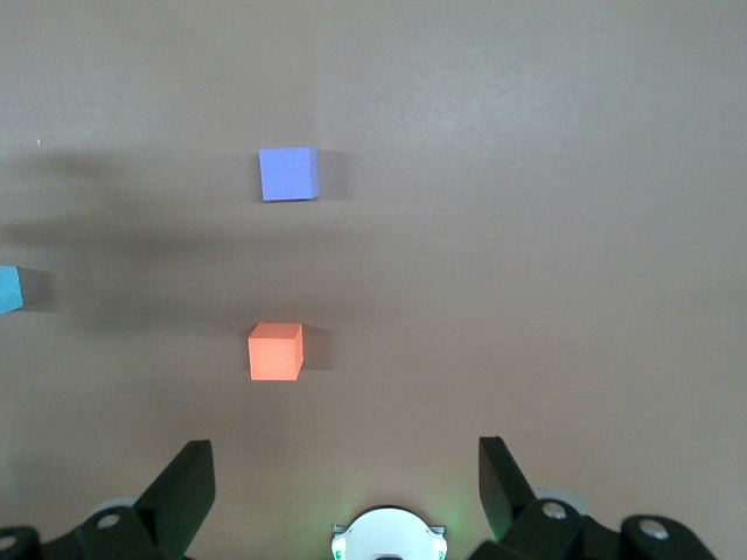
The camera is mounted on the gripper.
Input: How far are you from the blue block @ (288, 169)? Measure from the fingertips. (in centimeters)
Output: 43.0 centimeters.
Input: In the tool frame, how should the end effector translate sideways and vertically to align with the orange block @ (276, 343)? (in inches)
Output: 4.6 inches left, then 2.8 inches down.
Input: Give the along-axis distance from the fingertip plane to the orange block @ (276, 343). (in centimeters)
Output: 42.6 centimeters.
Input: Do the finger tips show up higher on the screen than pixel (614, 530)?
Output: Yes.
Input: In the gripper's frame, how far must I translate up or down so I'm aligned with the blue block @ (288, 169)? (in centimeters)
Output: 14.9 centimeters up.
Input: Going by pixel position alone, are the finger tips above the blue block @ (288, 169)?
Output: No.
